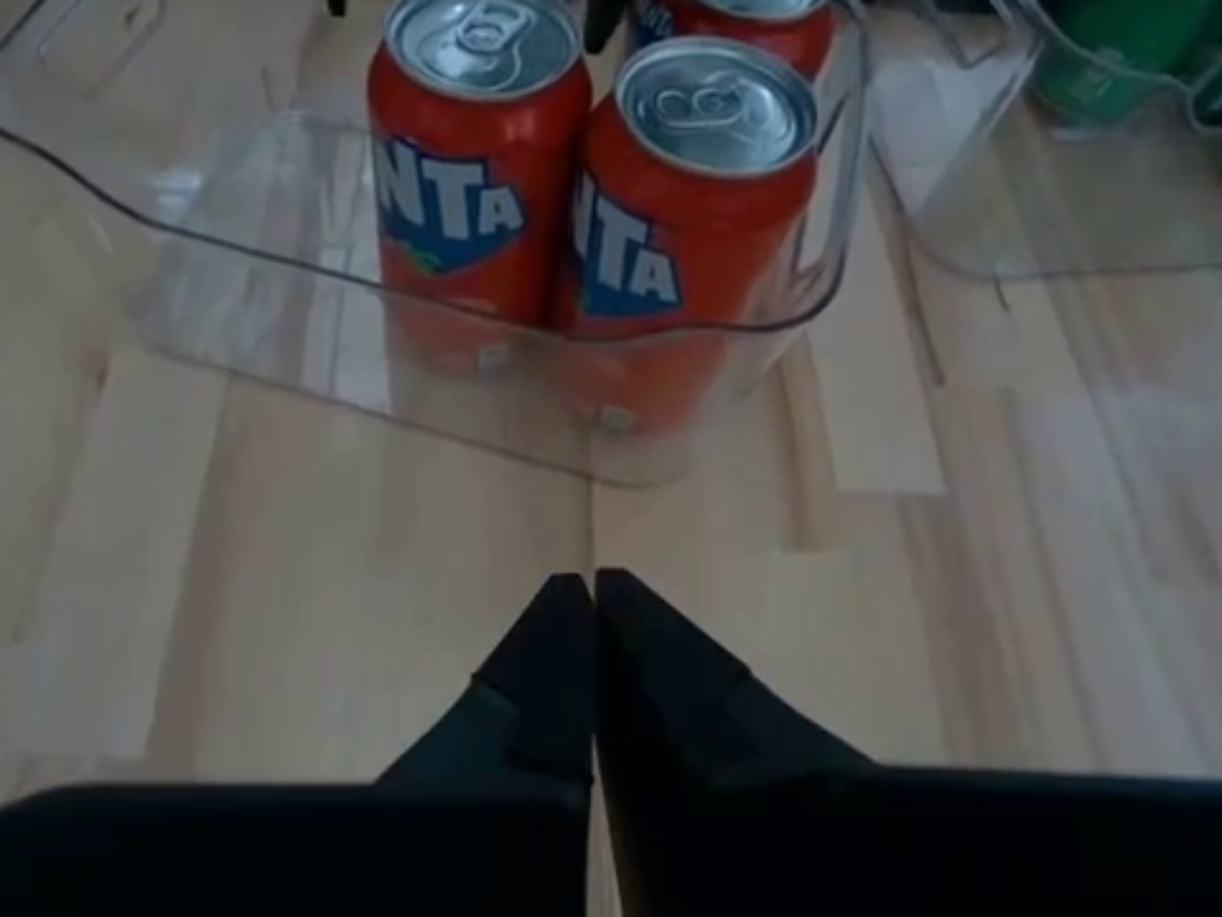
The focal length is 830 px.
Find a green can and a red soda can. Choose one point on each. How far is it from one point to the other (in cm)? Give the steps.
Green can: pixel (1083, 87), depth ≈ 39.7 cm
Red soda can: pixel (698, 143), depth ≈ 21.0 cm
Difference across the image ≈ 25.5 cm
Depth difference = 39.7 - 21.0 = 18.7 cm
Total distance = √(difference across the image² + depth difference²) = √(25.5² + 18.7²) = 31.6 cm
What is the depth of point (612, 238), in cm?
22.6
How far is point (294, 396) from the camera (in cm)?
31.8
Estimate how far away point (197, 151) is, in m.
0.38
